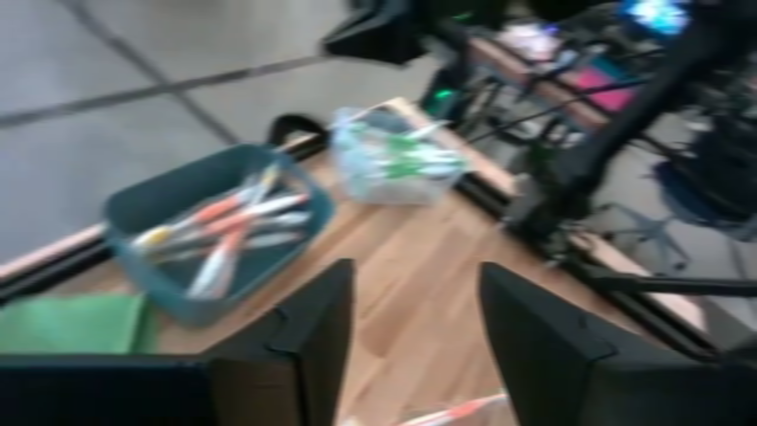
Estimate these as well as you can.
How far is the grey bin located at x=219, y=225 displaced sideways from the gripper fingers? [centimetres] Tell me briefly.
Around 17.7cm to the left.

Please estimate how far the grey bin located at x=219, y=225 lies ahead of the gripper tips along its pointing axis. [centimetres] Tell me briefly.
27.0cm ahead.

